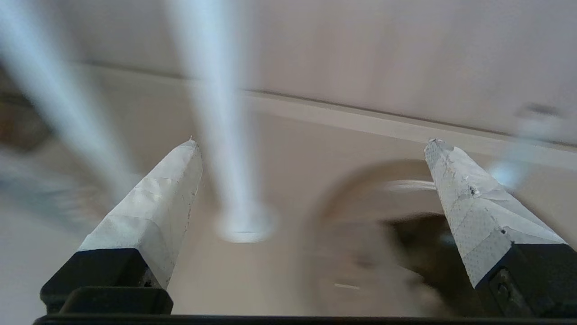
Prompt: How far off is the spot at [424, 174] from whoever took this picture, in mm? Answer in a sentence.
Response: The depth of the spot at [424, 174] is 387 millimetres.

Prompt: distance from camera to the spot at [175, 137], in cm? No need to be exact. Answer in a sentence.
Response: From where the picture was taken, the spot at [175, 137] is about 42 centimetres away.

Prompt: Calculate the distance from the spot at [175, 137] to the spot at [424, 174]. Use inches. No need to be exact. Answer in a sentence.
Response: As the crow flies, the spot at [175, 137] to the spot at [424, 174] is 14 inches.

